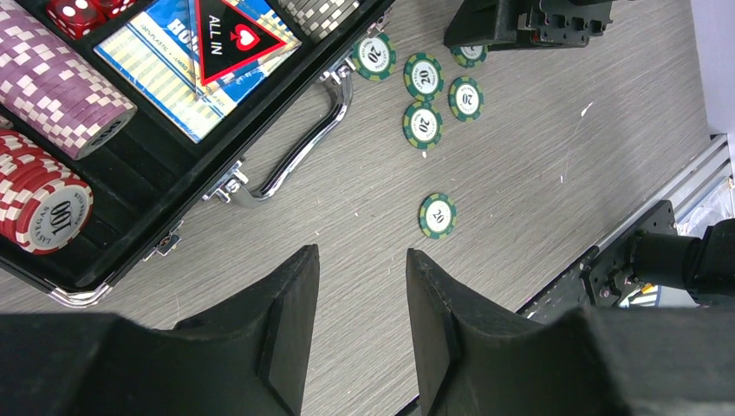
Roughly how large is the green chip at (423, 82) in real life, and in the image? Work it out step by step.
Physical size ≈ 3.9 cm
Edge pixels: (423, 53), (423, 100)
Size in pixels = 100 - 53 = 47 px
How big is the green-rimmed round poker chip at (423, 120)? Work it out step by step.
Physical size ≈ 4.0 cm
Edge pixels: (423, 101), (423, 149)
Size in pixels = 149 - 101 = 48 px
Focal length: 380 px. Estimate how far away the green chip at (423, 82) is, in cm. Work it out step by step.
Distance from the camera = focal length × physical size / size in pixels = 380 × 3.9 / 47 = 31.5 cm
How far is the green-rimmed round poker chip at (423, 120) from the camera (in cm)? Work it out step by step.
Distance from the camera = focal length × physical size / size in pixels = 380 × 4.0 / 48 = 31.7 cm
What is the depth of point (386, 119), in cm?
30.0
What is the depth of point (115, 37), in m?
0.189
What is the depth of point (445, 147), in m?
0.330
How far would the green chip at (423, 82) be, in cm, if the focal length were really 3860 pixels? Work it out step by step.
Distance from the camera = focal length × physical size / size in pixels = 3860 × 3.9 / 47 = 320.3 cm
